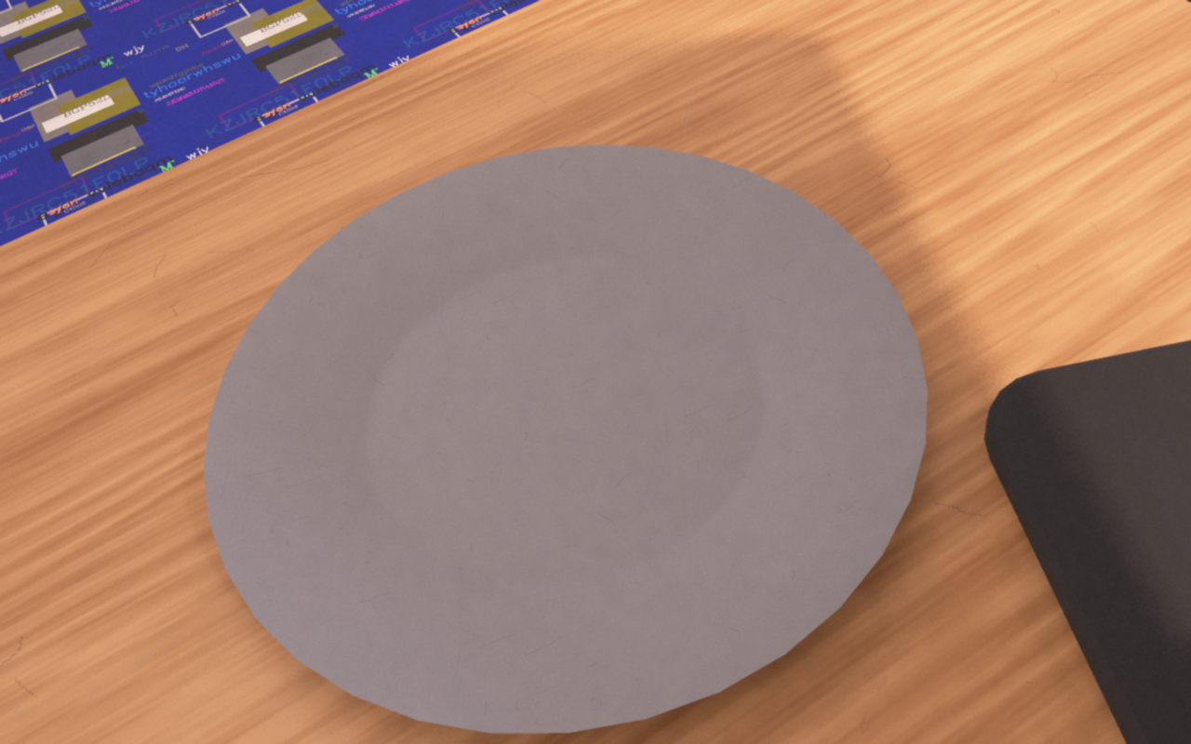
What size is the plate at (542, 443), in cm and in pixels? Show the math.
True size ≈ 23.3 cm
Edges: (207, 504), (924, 374)
Size in pixels = √((924 − 207)² + (504 − 374)²) = 729 px
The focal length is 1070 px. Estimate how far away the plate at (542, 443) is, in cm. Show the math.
Distance from the camera = focal length × true size / size in pixels = 1070 × 23.3 / 729 = 34.2 cm
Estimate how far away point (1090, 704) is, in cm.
28.9
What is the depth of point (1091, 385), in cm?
34.1
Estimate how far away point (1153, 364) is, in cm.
34.3
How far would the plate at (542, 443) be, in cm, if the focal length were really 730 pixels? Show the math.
Distance from the camera = focal length × true size / size in pixels = 730 × 23.3 / 729 = 23.3 cm
